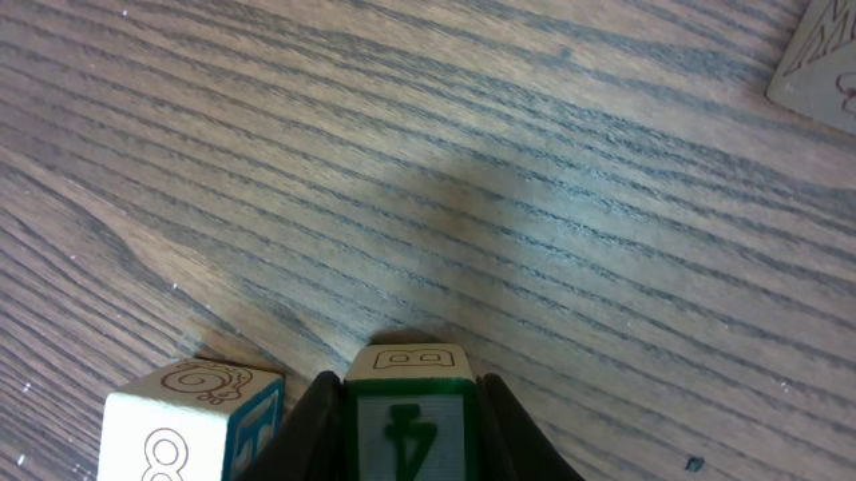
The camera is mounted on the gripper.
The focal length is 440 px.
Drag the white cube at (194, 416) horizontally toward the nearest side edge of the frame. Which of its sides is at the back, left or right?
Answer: Right
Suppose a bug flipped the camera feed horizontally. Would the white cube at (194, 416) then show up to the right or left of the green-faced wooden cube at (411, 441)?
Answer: Right
